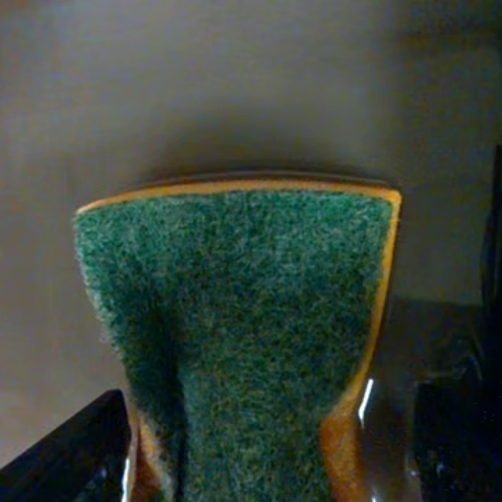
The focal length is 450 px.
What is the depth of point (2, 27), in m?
0.100
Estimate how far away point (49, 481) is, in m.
0.063
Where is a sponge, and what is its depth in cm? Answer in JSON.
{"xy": [237, 265], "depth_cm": 8.6}
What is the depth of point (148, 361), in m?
0.092
